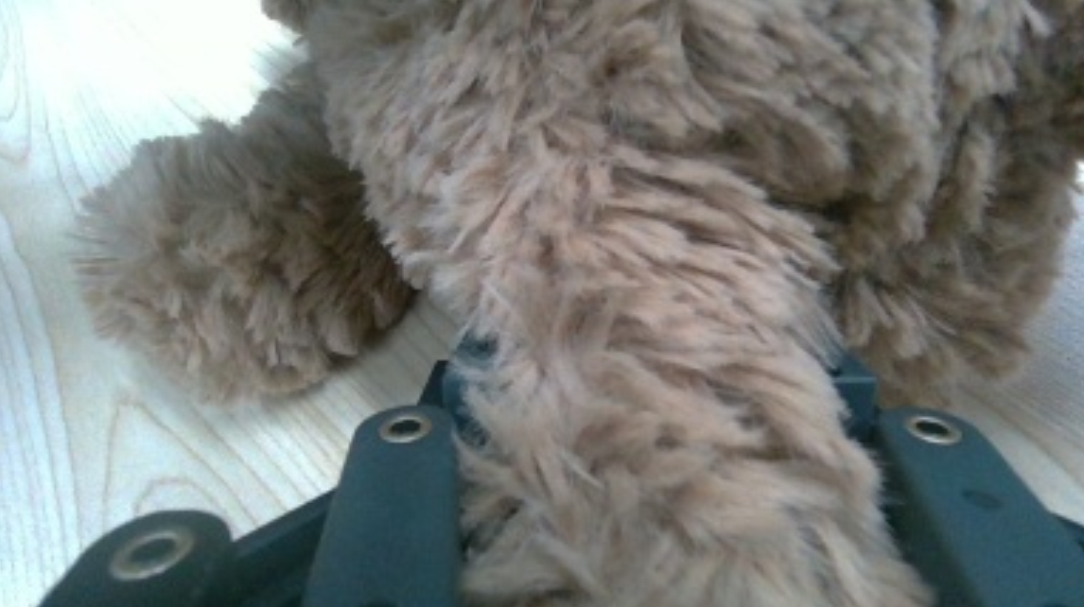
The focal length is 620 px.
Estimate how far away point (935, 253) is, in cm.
8.8
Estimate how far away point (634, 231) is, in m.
0.071
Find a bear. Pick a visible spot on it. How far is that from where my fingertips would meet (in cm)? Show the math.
Where the fingertips would meet: pixel (626, 327), depth ≈ 11.2 cm
Bear: pixel (631, 236), depth ≈ 7.1 cm
Forward = object depth - fingertip depth = 7.1 - 11.2 = -4.1 cm
Right of the fingertips ≈ -0.3 cm
Down from the fingertips ≈ -1.3 cm
Total distance = sqrt(forward^2 + right^2 + down^2) = sqrt((-4.1)^2 + (-0.3)^2 + (-1.3)^2) = 4.3 cm
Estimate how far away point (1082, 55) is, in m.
0.075
